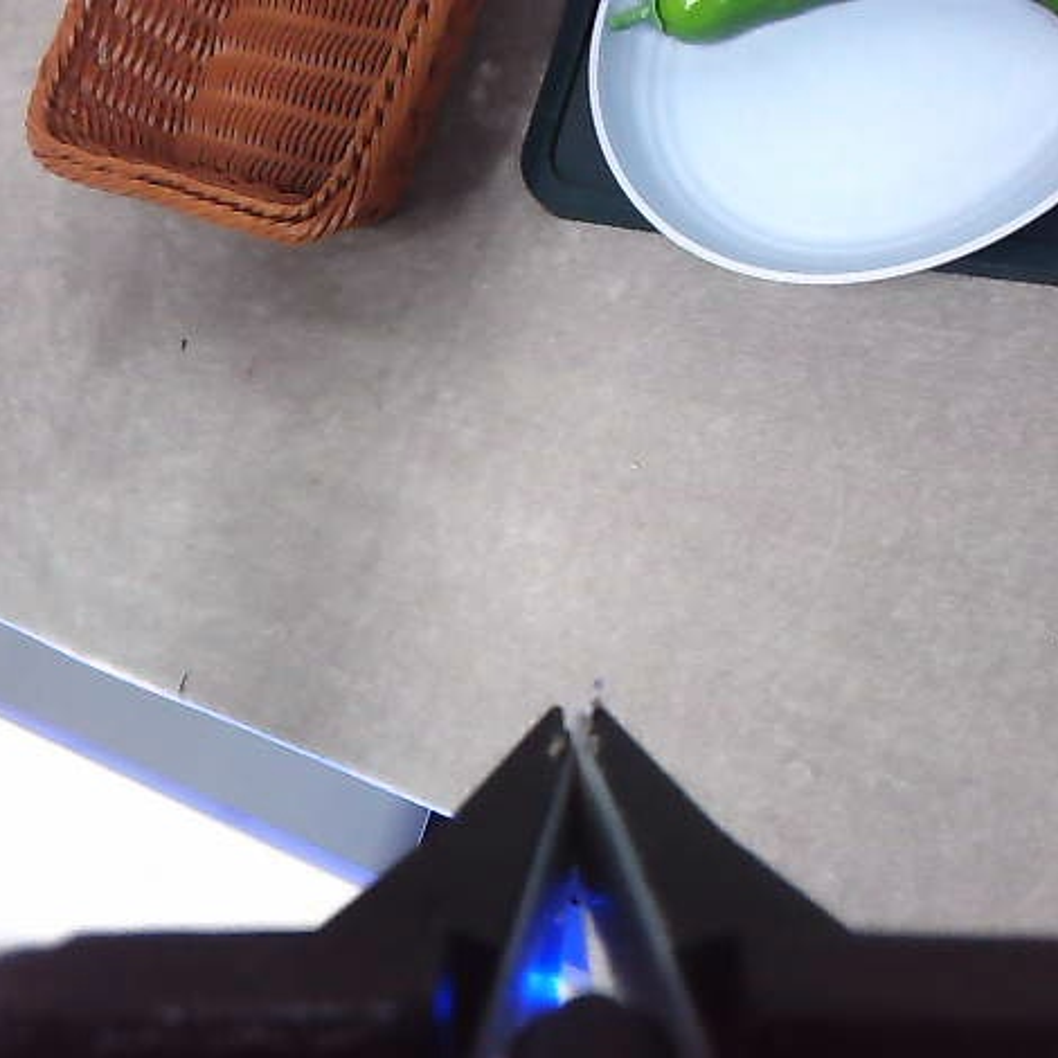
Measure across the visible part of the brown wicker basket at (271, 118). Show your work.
Actual size ≈ 18.1 cm
Edge pixels: (28, 121), (431, 121)
Apparent size = 431 - 28 = 403 px
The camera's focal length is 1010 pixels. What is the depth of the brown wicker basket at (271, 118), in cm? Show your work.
Distance = focal length · actual size / apparent size = 1010 · 18.1 / 403 = 45.4 cm
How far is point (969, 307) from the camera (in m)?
0.351
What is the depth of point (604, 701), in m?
0.374
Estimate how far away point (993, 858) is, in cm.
31.9
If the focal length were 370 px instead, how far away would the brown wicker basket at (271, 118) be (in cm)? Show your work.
Distance = focal length · actual size / apparent size = 370 · 18.1 / 403 = 16.6 cm
